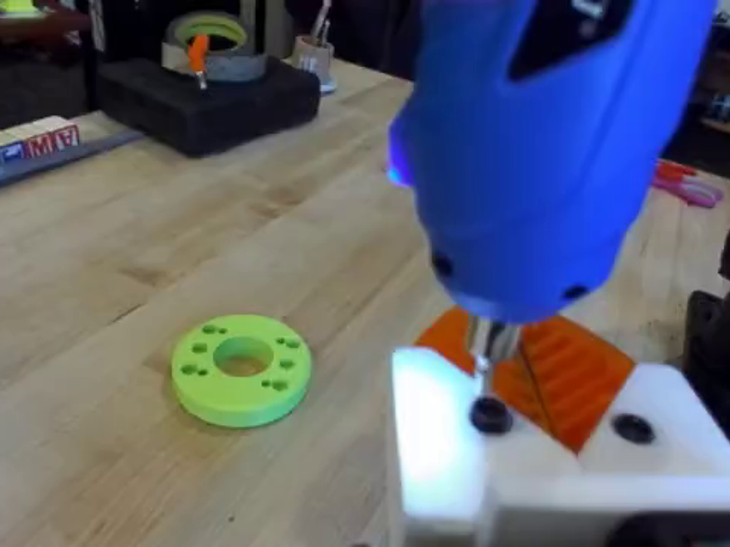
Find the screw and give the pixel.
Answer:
(490,414)

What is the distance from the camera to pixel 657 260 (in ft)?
1.952

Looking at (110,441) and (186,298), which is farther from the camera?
(186,298)

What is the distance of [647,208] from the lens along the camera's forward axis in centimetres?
70.5

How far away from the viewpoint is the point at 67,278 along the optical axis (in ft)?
1.415

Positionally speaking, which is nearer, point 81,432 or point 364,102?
point 81,432

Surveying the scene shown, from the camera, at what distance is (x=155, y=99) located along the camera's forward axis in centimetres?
61.1

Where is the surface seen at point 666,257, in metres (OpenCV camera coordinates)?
(0.331, -0.018, 0.605)

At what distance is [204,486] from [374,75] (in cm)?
84.5

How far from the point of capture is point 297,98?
0.721 m

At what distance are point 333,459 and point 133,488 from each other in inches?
4.40

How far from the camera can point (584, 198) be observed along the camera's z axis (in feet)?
0.259

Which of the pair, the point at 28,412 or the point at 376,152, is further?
the point at 376,152

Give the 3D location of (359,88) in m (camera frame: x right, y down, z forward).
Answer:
(-0.008, -0.305, 0.919)

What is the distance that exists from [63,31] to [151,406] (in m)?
1.386

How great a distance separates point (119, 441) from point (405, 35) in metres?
1.640

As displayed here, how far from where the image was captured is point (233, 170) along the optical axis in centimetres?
61.7

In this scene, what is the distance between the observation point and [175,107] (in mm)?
599
